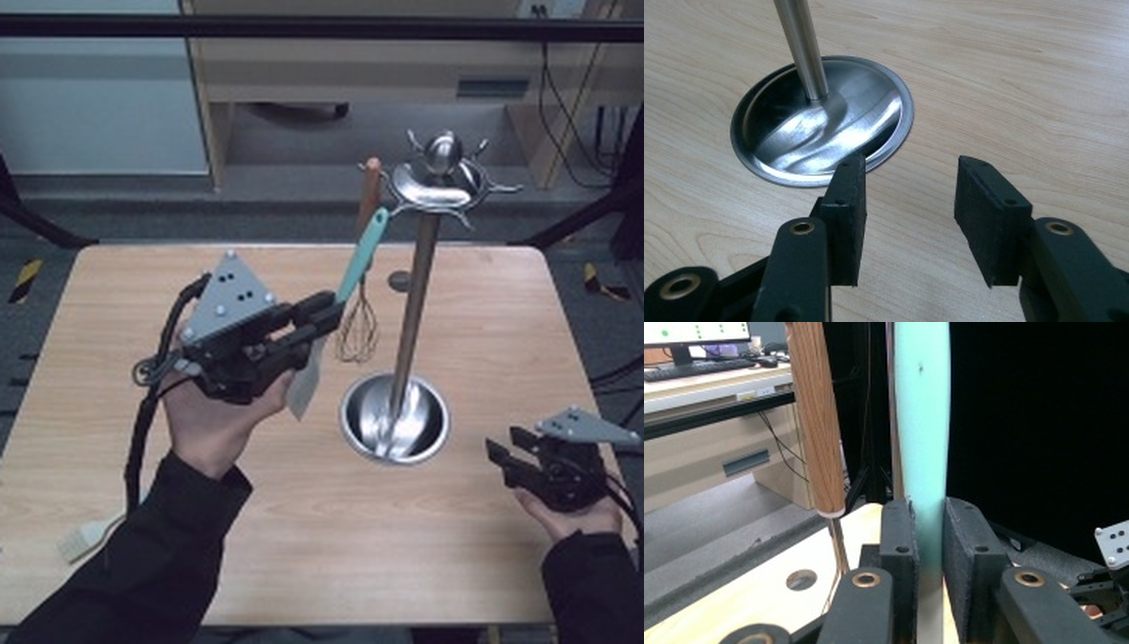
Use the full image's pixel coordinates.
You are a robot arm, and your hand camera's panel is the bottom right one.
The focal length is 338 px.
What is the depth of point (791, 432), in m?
1.572
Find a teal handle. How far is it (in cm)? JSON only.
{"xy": [920, 421], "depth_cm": 9.2}
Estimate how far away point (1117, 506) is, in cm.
107.1
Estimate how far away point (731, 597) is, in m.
0.510
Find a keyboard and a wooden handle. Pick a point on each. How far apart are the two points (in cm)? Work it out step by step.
Keyboard: at (703, 371), depth ≈ 140.6 cm
Wooden handle: at (816, 415), depth ≈ 15.6 cm
Difference in the image plane ≈ 93.0 cm
Depth difference = 140.6 − 15.6 = 125.0 cm
Straight-line distance = √(difference in the image plane² + depth difference²) = √(93.0² + 125.0²) = 155.8 cm
